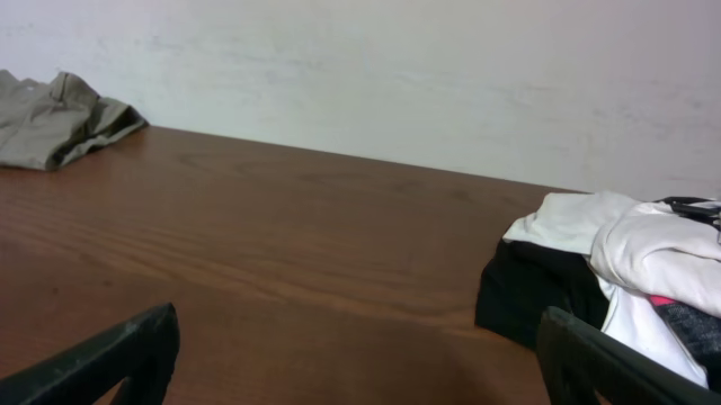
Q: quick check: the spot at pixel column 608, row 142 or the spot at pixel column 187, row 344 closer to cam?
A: The spot at pixel column 187, row 344.
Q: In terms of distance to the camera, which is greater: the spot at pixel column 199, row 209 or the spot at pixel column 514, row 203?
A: The spot at pixel column 514, row 203.
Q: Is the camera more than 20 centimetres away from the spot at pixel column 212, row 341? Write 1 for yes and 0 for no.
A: 1
